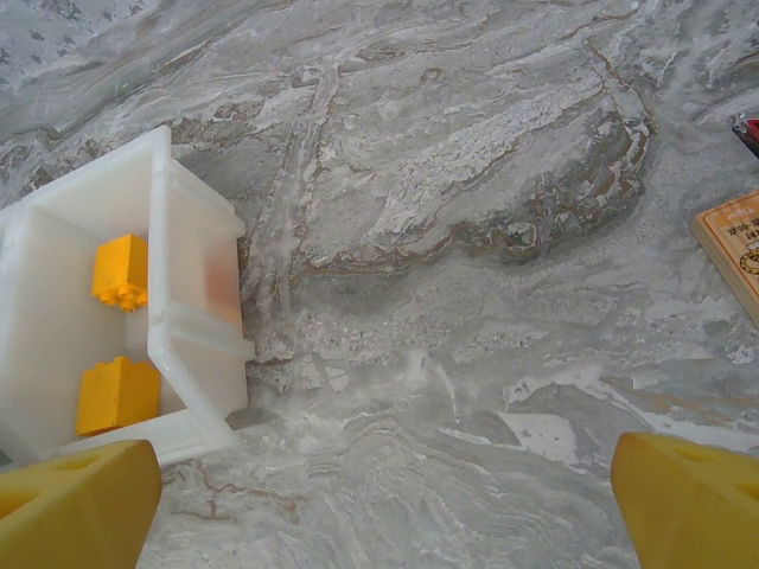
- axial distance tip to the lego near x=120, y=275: 20.9 cm.
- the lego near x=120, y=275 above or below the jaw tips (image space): Above.
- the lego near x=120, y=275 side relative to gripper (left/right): Left.
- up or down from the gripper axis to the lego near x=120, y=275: Down.
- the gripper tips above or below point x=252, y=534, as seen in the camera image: Above.
